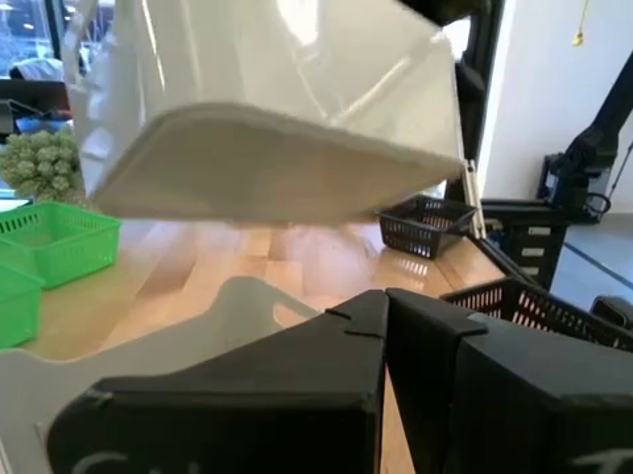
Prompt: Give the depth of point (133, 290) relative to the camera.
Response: about 56.1 centimeters

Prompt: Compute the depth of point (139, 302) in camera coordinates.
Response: about 53.1 centimeters

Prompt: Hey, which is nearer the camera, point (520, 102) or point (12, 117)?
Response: point (12, 117)

